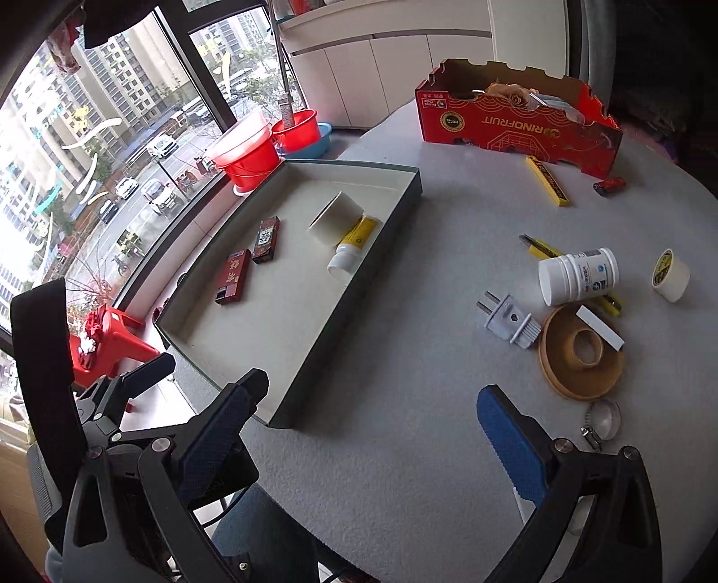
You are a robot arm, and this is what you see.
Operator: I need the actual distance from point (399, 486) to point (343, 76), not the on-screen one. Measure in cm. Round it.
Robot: 163 cm.
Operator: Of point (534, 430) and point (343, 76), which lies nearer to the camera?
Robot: Point (534, 430).
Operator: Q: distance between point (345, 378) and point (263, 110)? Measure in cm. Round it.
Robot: 178 cm.
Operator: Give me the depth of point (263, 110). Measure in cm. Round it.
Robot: 131 cm.
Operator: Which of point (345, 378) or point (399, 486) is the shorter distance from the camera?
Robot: Point (399, 486).
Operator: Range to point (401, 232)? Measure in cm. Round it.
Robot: 28 cm.
